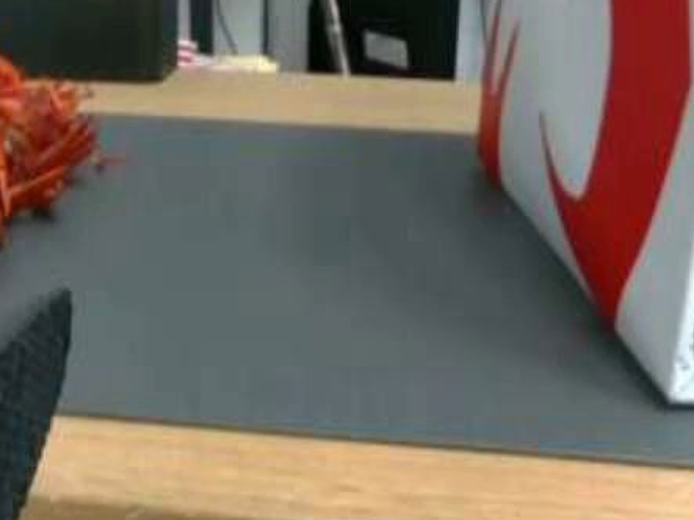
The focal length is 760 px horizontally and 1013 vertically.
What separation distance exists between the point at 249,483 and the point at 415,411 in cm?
6.4

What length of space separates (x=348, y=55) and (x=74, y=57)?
2199mm

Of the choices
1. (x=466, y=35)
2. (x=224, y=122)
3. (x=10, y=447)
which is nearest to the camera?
(x=10, y=447)

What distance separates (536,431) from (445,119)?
439 mm

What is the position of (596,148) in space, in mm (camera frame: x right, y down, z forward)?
(101, -34, 314)

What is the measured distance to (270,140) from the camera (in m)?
0.570

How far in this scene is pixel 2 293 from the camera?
0.326 metres

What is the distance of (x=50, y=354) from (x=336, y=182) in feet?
1.224

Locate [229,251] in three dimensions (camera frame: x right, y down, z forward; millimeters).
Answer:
(-59, -3, 377)

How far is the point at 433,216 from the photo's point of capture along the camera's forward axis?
17.07 inches

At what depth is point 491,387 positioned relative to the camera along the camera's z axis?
0.904 ft

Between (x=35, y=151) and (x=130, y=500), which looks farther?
(x=35, y=151)

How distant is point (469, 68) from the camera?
2755mm

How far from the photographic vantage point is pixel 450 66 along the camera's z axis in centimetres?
266.6

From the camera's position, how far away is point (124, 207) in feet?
1.396

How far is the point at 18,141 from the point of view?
44.5 cm

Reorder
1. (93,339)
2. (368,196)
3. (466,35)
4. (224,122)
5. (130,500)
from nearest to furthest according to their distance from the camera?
1. (130,500)
2. (93,339)
3. (368,196)
4. (224,122)
5. (466,35)

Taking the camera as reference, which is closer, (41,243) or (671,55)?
(671,55)

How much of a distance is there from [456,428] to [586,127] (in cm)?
12.7

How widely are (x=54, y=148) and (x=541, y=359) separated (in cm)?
29.9

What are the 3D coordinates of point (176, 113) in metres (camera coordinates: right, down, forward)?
(-0.147, -0.094, 0.645)

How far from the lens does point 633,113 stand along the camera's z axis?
286 millimetres

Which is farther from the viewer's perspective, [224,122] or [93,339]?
[224,122]
